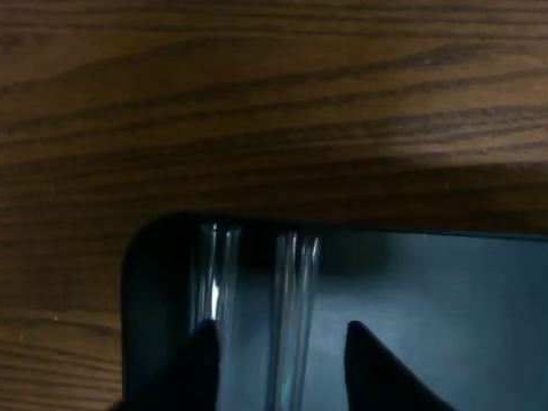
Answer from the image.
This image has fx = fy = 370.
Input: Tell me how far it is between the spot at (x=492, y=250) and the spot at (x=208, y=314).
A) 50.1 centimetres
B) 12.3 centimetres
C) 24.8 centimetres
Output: B
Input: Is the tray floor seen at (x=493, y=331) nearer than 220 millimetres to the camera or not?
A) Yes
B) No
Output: A
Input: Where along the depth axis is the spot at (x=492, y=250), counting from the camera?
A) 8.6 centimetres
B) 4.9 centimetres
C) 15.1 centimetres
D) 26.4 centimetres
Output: C
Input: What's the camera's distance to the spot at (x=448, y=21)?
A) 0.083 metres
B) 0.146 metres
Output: B
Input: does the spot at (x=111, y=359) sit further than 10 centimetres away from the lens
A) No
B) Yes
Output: B
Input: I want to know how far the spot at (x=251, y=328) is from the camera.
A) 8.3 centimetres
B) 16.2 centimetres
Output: B
